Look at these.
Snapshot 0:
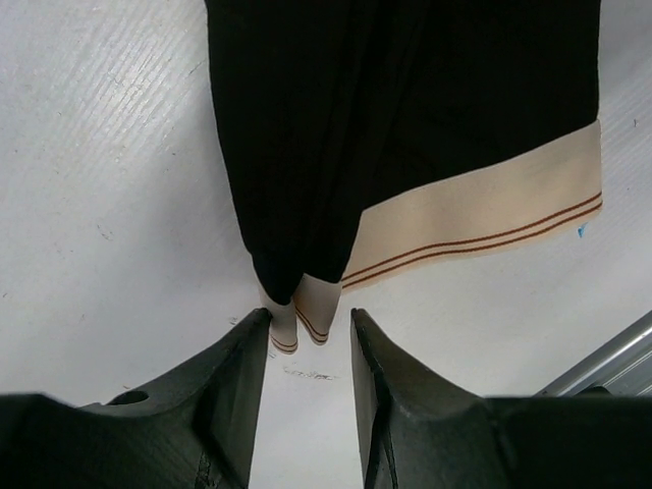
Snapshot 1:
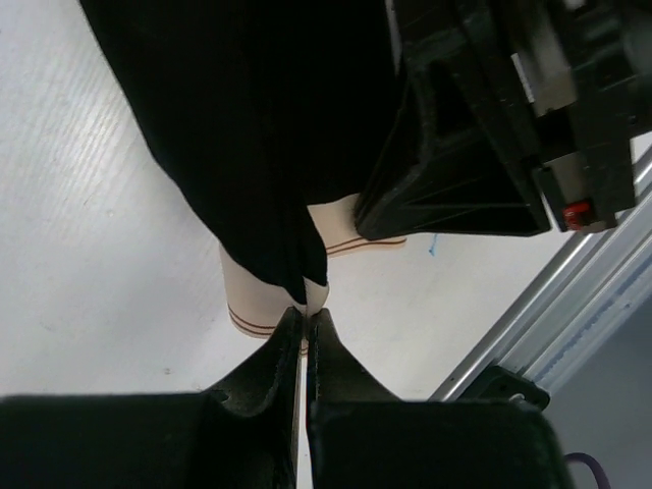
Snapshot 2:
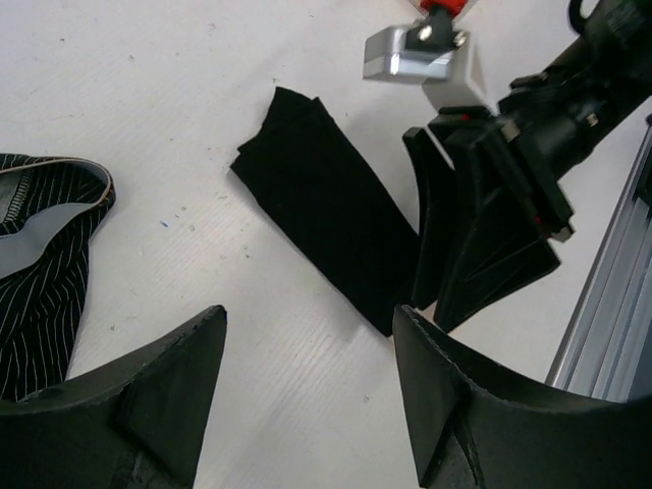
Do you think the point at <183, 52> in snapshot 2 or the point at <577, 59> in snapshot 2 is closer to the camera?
Measured from the camera, the closer of the point at <183, 52> in snapshot 2 and the point at <577, 59> in snapshot 2 is the point at <577, 59> in snapshot 2.
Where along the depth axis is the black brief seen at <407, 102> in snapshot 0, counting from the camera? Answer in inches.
The distance from the camera to the black brief seen at <407, 102> in snapshot 0 is 4.8 inches.
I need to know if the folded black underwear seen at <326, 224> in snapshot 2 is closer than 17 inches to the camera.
yes
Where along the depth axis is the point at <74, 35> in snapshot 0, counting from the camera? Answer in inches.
From the lens, the point at <74, 35> in snapshot 0 is about 4.4 inches away.
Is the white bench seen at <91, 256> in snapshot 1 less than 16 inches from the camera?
yes
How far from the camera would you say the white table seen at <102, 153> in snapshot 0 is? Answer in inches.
Seen from the camera, the white table seen at <102, 153> in snapshot 0 lies at a depth of 5.1 inches.
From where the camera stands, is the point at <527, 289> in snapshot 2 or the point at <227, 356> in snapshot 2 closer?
From the camera's viewpoint, the closer of the point at <527, 289> in snapshot 2 and the point at <227, 356> in snapshot 2 is the point at <227, 356> in snapshot 2.
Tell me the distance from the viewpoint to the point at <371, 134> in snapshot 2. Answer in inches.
By my estimate, the point at <371, 134> in snapshot 2 is 14.4 inches from the camera.
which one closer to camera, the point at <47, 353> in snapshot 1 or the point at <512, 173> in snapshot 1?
Between the point at <47, 353> in snapshot 1 and the point at <512, 173> in snapshot 1, the lens is nearest to the point at <512, 173> in snapshot 1.
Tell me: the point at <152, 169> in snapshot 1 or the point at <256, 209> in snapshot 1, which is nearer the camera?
Between the point at <256, 209> in snapshot 1 and the point at <152, 169> in snapshot 1, the nearer to the camera turns out to be the point at <256, 209> in snapshot 1.
